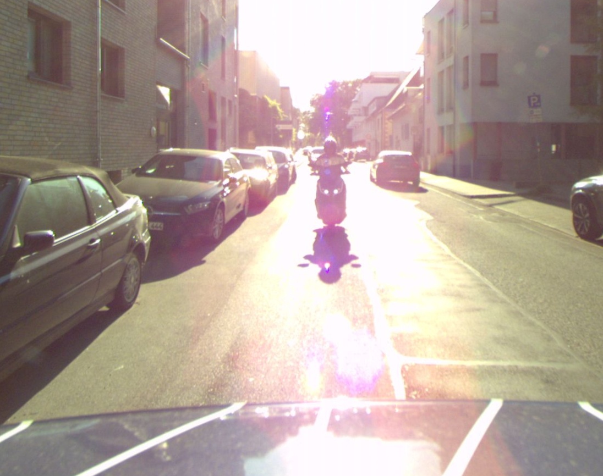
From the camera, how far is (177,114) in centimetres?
1702

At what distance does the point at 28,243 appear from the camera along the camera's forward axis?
3500 millimetres

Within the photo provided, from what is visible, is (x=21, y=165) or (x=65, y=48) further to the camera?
(x=65, y=48)

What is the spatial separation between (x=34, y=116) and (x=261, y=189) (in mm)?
5611

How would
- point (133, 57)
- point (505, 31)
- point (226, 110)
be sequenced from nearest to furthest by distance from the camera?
point (133, 57) < point (505, 31) < point (226, 110)

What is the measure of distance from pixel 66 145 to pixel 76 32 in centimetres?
229

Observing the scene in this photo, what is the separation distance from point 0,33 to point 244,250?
16.4 ft

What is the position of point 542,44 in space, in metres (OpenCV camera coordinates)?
(11.11, -8.85, 21.40)

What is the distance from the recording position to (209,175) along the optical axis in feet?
31.7

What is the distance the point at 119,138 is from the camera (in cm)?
1189

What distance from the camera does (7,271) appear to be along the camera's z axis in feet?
10.5

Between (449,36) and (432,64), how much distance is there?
11.0 ft

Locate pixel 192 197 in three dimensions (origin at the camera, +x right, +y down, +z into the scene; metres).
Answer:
(-1.68, -0.67, 7.94)

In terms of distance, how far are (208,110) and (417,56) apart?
1983 centimetres

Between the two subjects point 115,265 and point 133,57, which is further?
point 133,57

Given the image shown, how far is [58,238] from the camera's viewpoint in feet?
12.3

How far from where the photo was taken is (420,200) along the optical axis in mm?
15839

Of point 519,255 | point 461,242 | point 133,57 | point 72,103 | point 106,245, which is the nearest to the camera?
point 106,245

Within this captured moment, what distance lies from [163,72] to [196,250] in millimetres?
9225

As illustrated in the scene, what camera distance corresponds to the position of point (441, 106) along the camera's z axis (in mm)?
27790

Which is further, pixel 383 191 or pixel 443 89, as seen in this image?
pixel 443 89

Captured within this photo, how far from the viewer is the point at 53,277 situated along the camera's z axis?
360 cm

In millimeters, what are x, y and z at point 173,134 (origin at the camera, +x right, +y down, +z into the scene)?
(-4388, -3601, 17131)
